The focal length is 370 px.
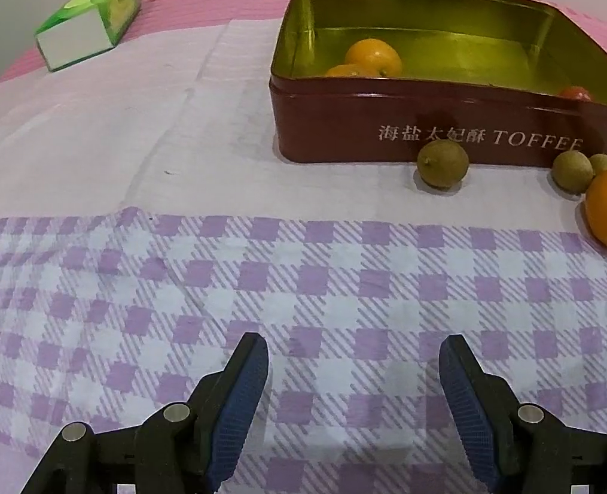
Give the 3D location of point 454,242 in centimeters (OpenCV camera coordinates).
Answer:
(6.9, -0.2, 15.8)

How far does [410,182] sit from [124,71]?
0.28 meters

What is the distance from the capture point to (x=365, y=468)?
0.368 ft

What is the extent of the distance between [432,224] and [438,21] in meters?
0.22

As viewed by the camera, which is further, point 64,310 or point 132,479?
point 64,310

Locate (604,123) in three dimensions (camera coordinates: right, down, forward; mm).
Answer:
(163, -69, 144)

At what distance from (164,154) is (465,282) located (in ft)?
0.60

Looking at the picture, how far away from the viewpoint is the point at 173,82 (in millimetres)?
258

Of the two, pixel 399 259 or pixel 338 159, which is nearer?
pixel 399 259

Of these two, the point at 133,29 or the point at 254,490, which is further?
the point at 133,29

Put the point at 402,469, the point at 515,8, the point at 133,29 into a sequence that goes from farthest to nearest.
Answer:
the point at 133,29 > the point at 515,8 > the point at 402,469

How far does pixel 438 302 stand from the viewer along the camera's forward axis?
14.4cm

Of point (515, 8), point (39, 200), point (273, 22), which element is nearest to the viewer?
point (39, 200)

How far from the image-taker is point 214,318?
5.87 inches

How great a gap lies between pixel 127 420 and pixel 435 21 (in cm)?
35.7

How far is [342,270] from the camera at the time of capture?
0.512 ft

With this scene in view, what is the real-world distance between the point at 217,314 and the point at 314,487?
0.08 m

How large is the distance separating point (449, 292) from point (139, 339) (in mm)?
135

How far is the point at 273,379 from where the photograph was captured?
13.4 cm

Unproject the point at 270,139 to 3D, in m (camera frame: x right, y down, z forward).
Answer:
(-0.020, -0.062, 0.207)

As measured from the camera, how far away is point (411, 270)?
153 millimetres

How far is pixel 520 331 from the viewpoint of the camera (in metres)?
0.13

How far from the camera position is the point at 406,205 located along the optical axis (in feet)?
0.57
